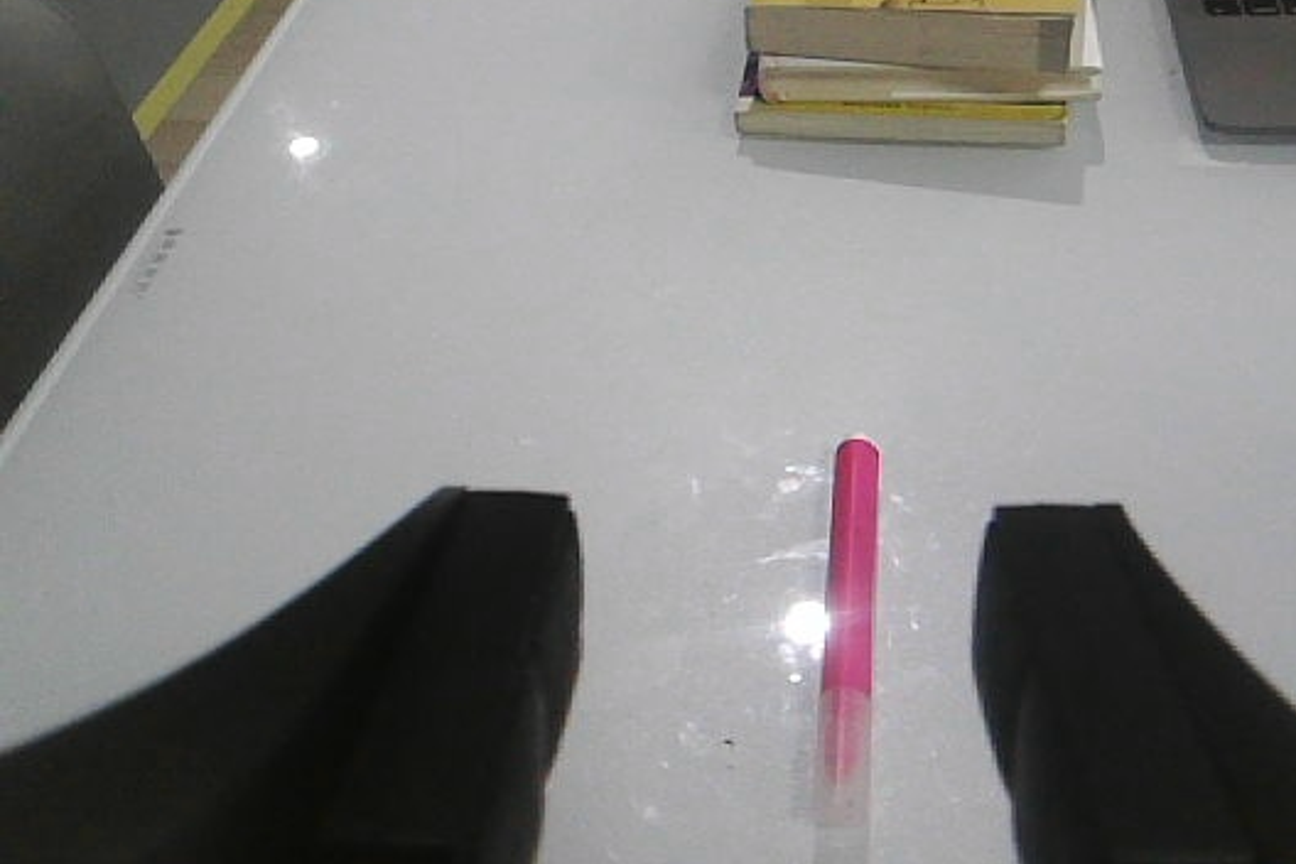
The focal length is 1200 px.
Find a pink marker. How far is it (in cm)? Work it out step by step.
Position in the image: (852, 526)
Opposite edges: (841, 826), (857, 438)
Apparent span = sqrt((857 - 841)^2 + (826 - 438)^2) = 388 px
Physical span: about 12.5 cm
Depth = focal length * physical span / apparent span = 1200 * 12.5 / 388 = 38.7 cm
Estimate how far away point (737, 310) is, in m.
0.491
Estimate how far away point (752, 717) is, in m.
0.368
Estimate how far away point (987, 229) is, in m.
0.519
